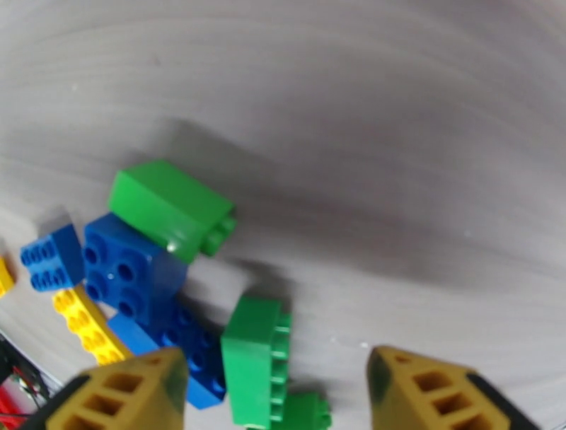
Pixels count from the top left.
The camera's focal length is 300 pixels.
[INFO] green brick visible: True
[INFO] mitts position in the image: Not in the image
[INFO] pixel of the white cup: Not in frame
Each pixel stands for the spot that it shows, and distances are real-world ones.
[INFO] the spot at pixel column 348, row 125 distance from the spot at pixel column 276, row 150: 0.029m
